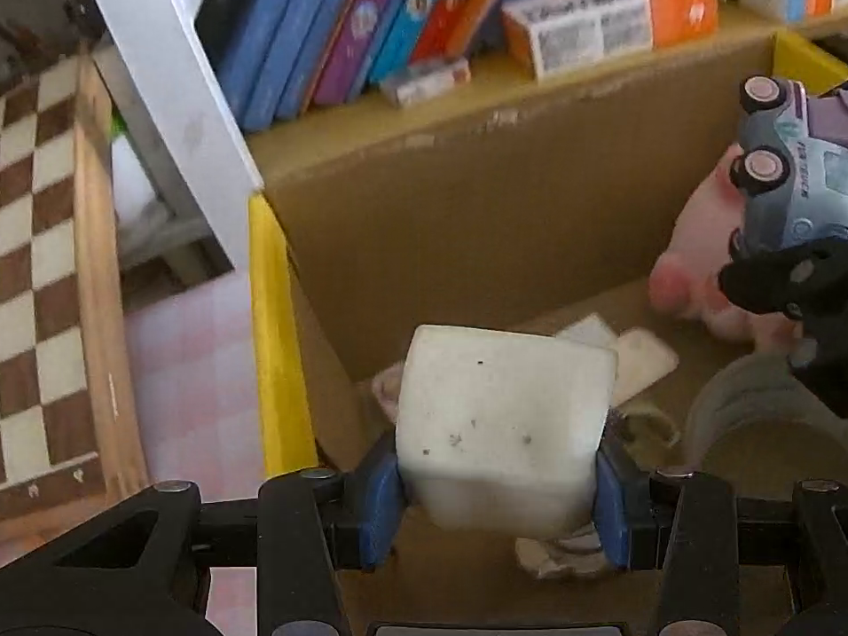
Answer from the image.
Towing the white foam block located at (505, 421) and the pale cup away from the lens together, is the white foam block located at (505, 421) the trailing one?

yes

Suppose the camera faces due south. Is the pale cup on the east or west side of the white foam block located at (505, 421)?

west

For someone standing across from the camera and looking straight back at it, is the white foam block located at (505, 421) to the left or right of the pale cup?

right

